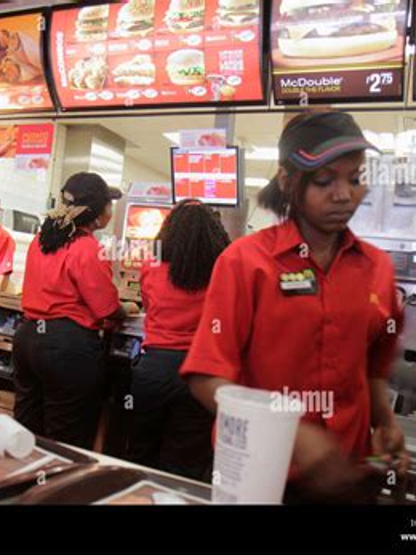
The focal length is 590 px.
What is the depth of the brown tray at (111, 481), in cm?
97.9
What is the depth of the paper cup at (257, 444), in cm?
80.4
